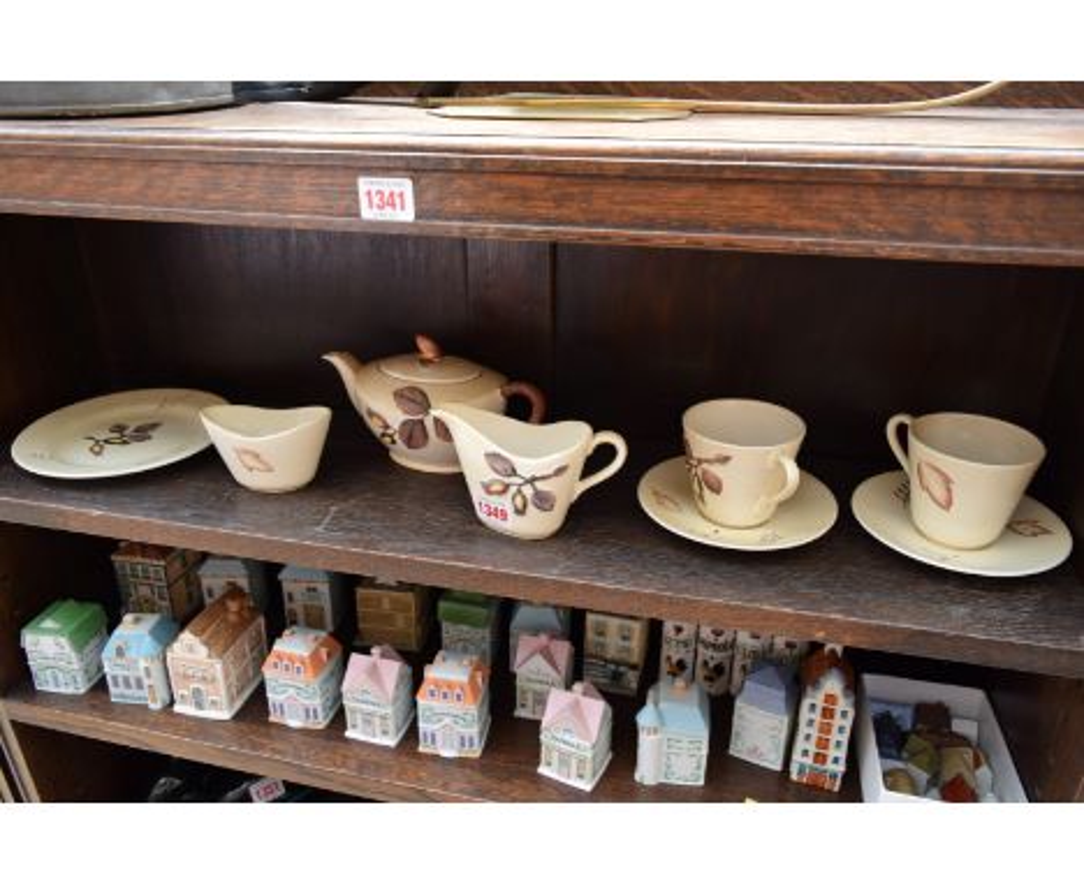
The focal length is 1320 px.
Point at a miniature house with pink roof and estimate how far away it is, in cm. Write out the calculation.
Position in the image: (575, 737)
Endpoints: (573, 785), (580, 681)
Apparent size = √((580 - 573)² + (785 - 681)²) = 104 px
True size ≈ 7.8 cm
Distance = focal length × true size / apparent size = 1320 × 7.8 / 104 = 99.0 cm
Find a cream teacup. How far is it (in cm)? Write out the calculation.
Position in the image: (964, 473)
Endpoints: (888, 424), (1015, 507)
Apparent size = √((1015 - 888)² + (507 - 424)²) = 152 px
True size ≈ 10.2 cm
Distance = focal length × true size / apparent size = 1320 × 10.2 / 152 = 88.6 cm
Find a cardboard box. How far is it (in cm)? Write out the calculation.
Position in the image: (960, 711)
Endpoints: (858, 718), (1008, 750)
Apparent size = √((1008 - 858)² + (750 - 718)²) = 153 px
True size ≈ 12.0 cm
Distance = focal length × true size / apparent size = 1320 × 12.0 / 153 = 103.5 cm
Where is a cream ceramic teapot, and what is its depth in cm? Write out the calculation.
Position in the image: (420, 394)
Endpoints: (350, 396), (545, 406)
Apparent size = √((545 - 350)² + (406 - 396)²) = 195 px
True size ≈ 14.6 cm
Distance = focal length × true size / apparent size = 1320 × 14.6 / 195 = 98.8 cm
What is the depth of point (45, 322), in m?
1.102
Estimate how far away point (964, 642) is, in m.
0.836
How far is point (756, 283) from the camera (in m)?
1.003
